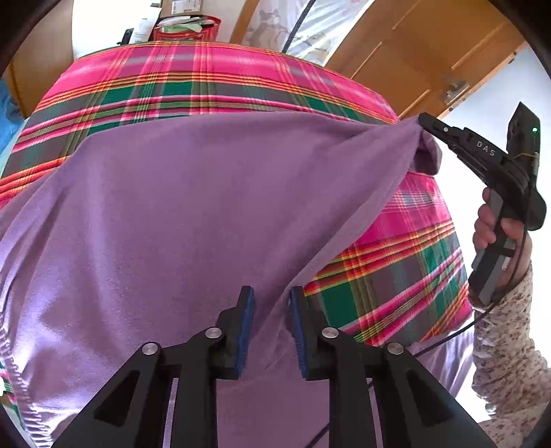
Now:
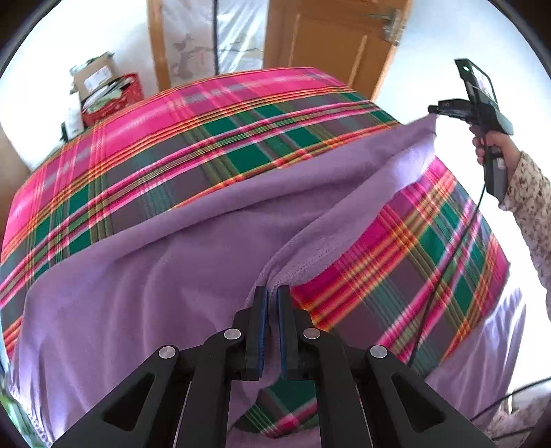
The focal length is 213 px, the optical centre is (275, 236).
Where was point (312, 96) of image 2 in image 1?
[378, 119]
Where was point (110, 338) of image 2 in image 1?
[197, 210]
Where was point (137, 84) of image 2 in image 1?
[216, 30]
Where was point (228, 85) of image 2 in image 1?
[321, 76]
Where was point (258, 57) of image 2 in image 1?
[323, 59]
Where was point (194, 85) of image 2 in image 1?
[295, 60]
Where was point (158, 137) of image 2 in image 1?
[266, 83]
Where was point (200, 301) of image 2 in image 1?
[298, 211]
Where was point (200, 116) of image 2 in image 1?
[301, 88]
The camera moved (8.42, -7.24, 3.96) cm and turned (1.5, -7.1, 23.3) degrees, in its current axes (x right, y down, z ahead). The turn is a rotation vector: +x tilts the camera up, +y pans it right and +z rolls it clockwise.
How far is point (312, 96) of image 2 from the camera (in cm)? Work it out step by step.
In image 1: (378, 119)
Lens distortion: too large to triangulate
Estimated depth ≈ 30.7 cm
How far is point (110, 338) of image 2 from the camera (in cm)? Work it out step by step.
In image 1: (197, 210)
Lens distortion: too large to triangulate
Estimated depth ≈ 11.0 cm
